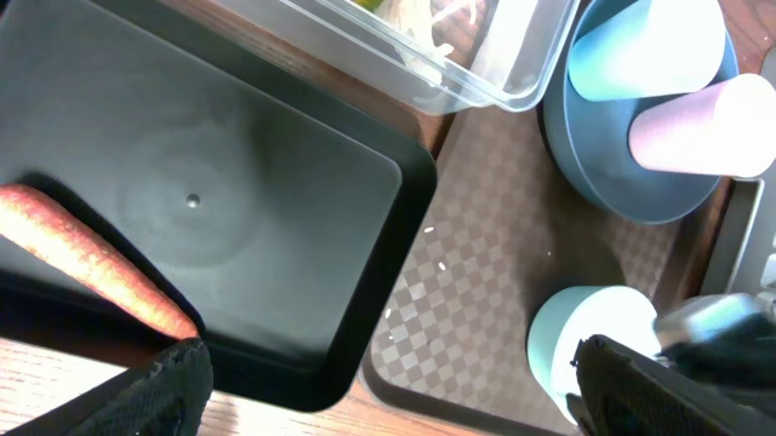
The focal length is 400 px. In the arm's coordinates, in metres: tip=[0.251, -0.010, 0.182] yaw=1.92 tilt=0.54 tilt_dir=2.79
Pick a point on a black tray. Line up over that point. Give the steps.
Black tray: at (255, 191)
Going straight down, the gripper lands at: (290, 252)
Gap right in the picture: about -0.022 m
Gap up in the picture: about 0.042 m
Picture right, in the arm's axes = (cos(yaw), sin(yaw)) = (cos(1.92), sin(1.92)) = (-0.342, 0.940)
Picture up, in the arm's axes = (-sin(yaw), cos(yaw)) = (-0.940, -0.342)
Move = gap right * picture right + gap up * picture up = -0.022 * (-0.342, 0.940) + 0.042 * (-0.940, -0.342) = (-0.032, -0.035) m
New position = tip + move = (0.251, -0.010) + (-0.032, -0.035) = (0.219, -0.045) m
Length of the move = sqrt((-0.032)^2 + (-0.035)^2) = 0.047 m
Lined up before the move (within 0.02 m)? 0.047 >= 0.02, so no
